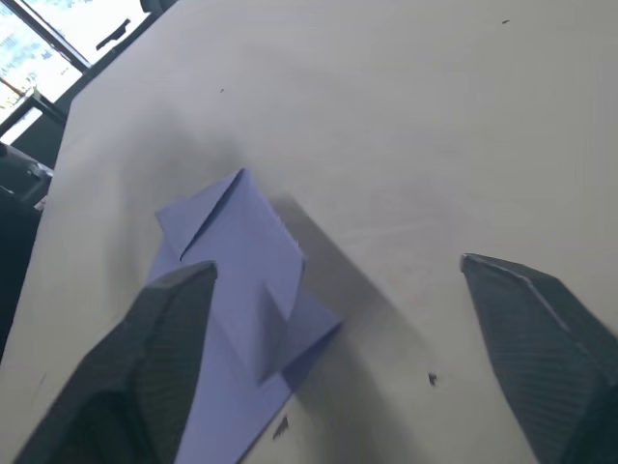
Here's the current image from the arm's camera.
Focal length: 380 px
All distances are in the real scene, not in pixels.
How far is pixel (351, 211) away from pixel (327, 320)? Roughly 4.7 centimeters in a straight line.
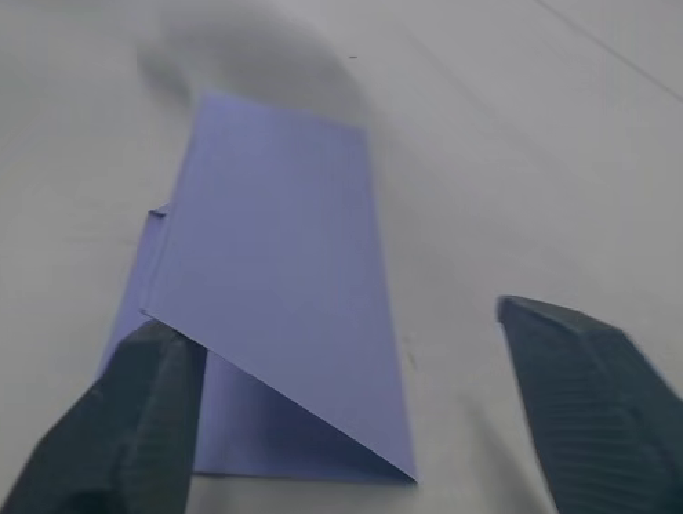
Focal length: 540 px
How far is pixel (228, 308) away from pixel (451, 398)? Roughly 6.1 centimeters in a straight line.
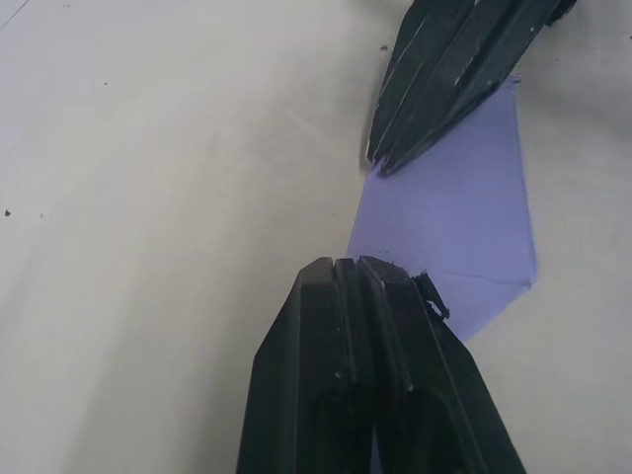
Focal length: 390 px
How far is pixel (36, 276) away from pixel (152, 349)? Roughly 5.1 centimeters in a straight line.
